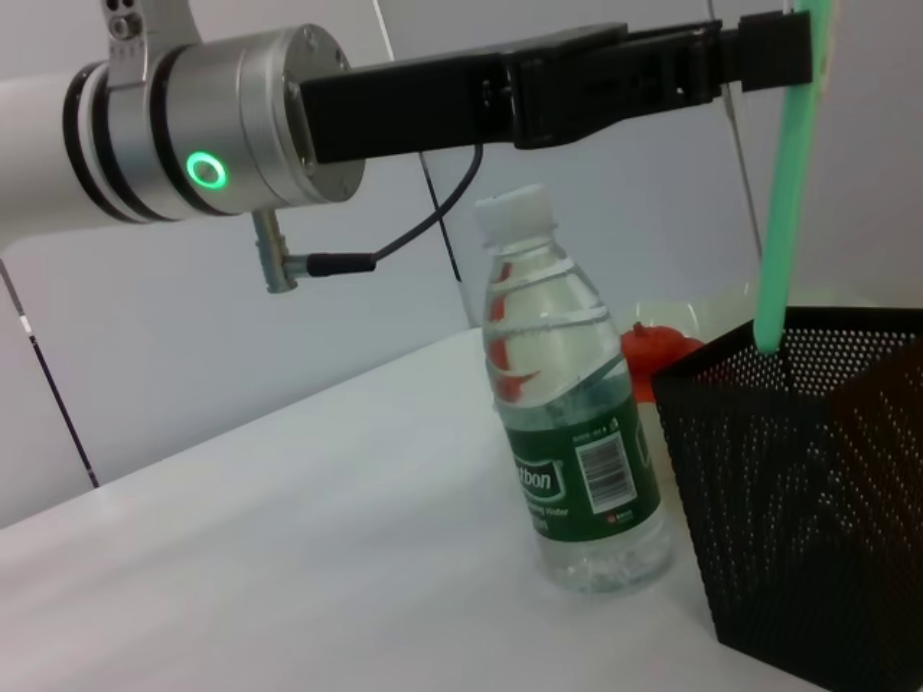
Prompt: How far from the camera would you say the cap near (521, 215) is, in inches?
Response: 13.9 inches

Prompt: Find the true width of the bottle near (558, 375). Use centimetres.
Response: 5.9 centimetres

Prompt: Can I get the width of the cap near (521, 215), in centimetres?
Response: 1.9 centimetres

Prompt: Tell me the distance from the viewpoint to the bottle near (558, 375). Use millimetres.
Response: 358 millimetres

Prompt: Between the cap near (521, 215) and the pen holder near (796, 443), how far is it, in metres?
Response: 0.145 metres

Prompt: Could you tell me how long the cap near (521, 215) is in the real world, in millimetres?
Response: 30 millimetres

